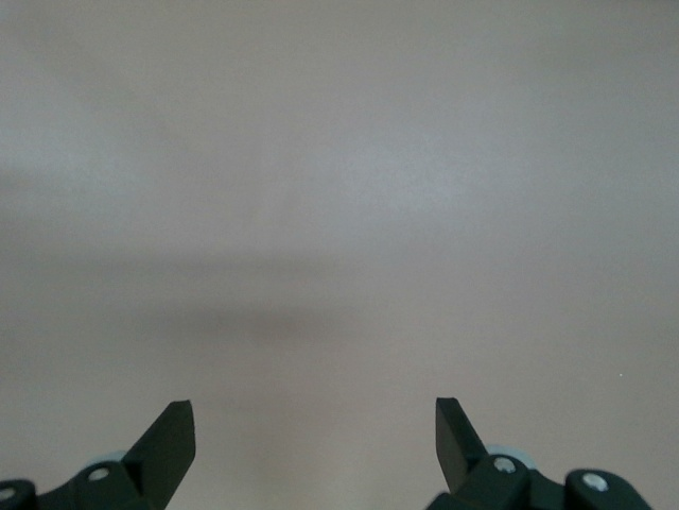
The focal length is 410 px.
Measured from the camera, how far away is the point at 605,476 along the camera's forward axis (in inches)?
3.71

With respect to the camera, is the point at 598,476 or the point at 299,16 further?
the point at 299,16

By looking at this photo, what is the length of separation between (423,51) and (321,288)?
14.65 inches

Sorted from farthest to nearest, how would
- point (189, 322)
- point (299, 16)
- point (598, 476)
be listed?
point (189, 322)
point (299, 16)
point (598, 476)

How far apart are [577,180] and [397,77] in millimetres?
303

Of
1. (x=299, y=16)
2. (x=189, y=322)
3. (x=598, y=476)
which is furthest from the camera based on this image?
(x=189, y=322)

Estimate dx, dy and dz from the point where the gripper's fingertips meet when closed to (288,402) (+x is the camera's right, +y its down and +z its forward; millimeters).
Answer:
(-75, 169, 482)

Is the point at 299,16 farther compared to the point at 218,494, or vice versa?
the point at 218,494

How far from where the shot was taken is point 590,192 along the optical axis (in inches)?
23.55

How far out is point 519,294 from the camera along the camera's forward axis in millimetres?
619

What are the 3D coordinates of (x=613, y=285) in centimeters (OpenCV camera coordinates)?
(41.0, 4.3, 61.4)

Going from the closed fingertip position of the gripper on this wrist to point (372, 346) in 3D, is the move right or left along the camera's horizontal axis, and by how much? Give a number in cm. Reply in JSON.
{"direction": "right", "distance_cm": 5.8}

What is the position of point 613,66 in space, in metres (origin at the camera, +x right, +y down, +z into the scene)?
(0.385, -0.270, 0.577)

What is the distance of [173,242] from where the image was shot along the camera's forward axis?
62.0 cm

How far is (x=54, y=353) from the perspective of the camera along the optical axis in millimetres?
643

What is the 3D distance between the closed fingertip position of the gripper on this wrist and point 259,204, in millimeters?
481

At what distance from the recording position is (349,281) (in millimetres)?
622

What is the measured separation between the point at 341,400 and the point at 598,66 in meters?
0.62

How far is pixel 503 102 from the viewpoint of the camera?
58.6 cm

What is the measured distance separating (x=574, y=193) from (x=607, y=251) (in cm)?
10.1

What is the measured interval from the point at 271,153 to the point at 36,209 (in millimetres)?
369

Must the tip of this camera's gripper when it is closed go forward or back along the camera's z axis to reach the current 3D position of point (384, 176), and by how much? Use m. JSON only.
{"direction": "forward", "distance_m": 0.438}

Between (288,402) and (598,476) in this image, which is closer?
(598,476)

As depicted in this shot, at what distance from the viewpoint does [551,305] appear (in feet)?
2.03

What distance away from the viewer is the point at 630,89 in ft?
1.90

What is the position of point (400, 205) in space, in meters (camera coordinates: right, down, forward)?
(0.086, -0.075, 0.607)

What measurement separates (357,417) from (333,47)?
1.823 ft
